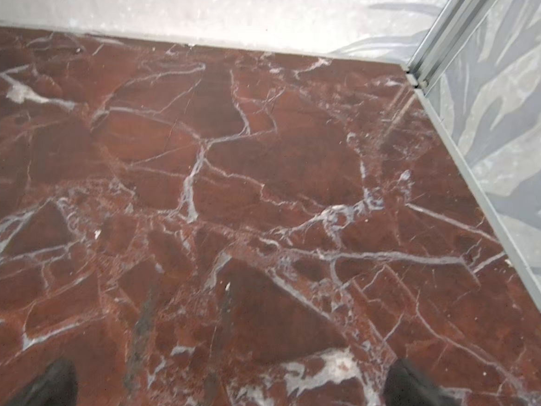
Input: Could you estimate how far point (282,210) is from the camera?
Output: 10.6 inches
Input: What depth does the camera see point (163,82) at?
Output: 12.4 inches
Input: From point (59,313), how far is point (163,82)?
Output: 9.0 inches
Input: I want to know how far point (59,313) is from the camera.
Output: 7.2 inches
